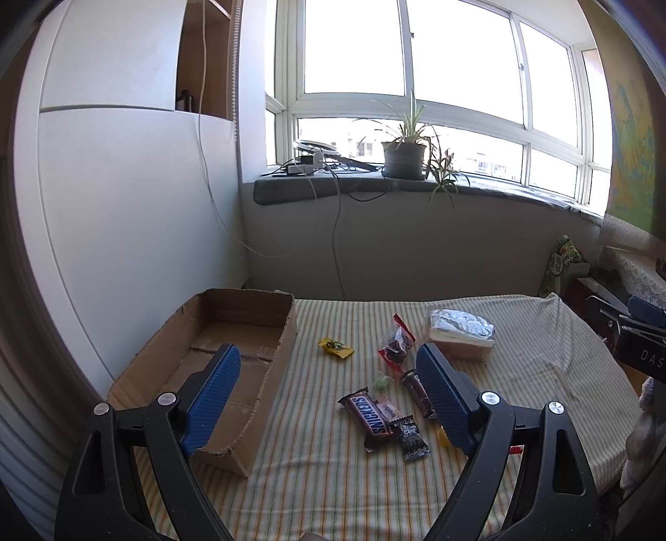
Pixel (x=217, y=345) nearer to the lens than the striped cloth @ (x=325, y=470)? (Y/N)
N
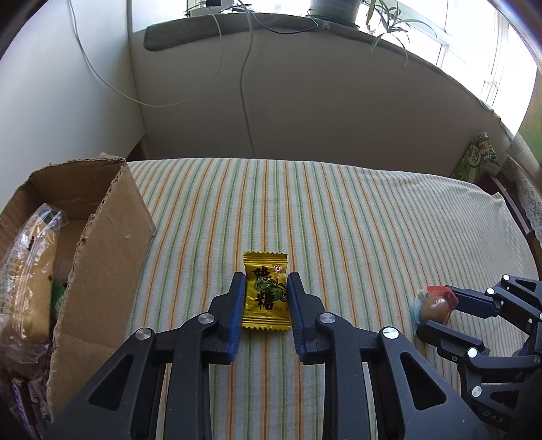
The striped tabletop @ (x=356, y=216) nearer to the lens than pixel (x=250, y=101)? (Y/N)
Y
